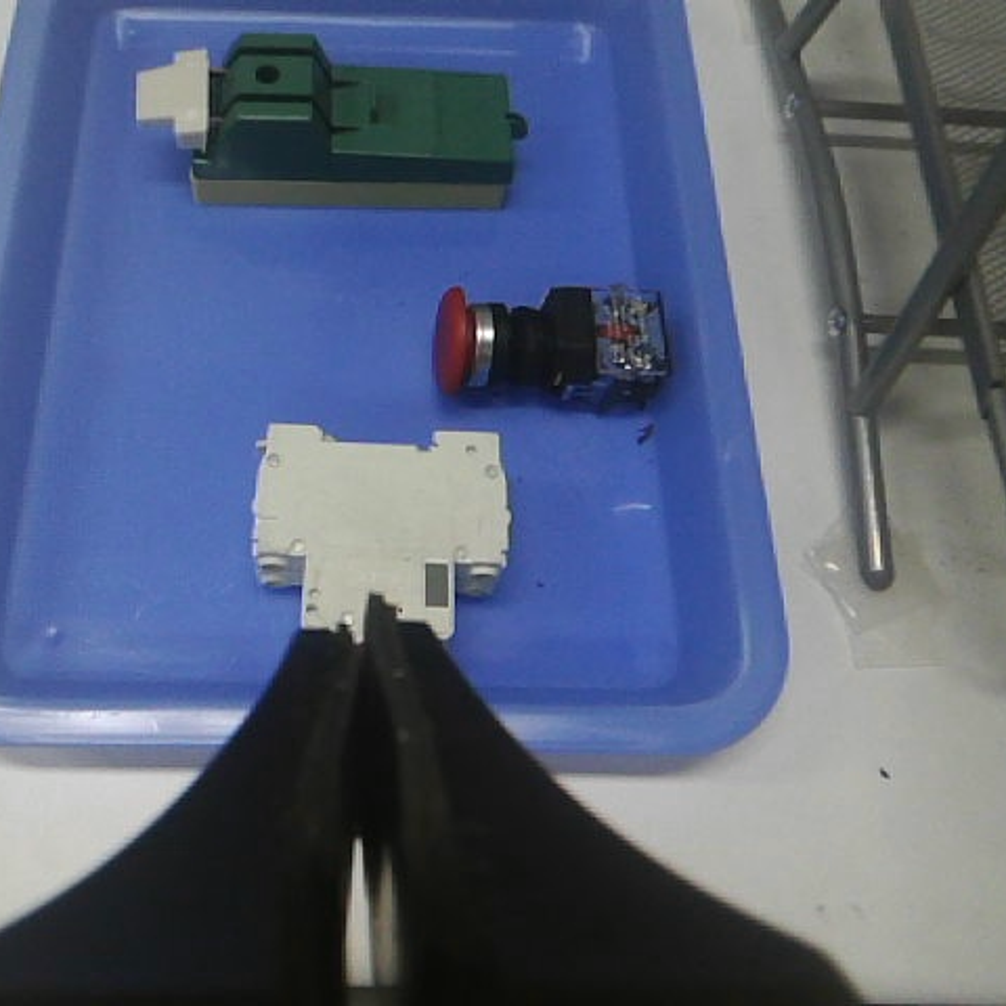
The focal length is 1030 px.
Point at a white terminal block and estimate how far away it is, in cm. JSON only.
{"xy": [380, 535], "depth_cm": 30.7}
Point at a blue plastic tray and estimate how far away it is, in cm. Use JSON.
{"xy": [110, 694], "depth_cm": 30.1}
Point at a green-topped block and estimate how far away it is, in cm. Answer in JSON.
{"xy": [348, 130], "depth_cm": 37.7}
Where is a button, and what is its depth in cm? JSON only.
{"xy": [552, 346], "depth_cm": 34.6}
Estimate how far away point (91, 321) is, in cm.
37.5
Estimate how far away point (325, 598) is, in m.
0.30
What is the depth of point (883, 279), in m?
0.39
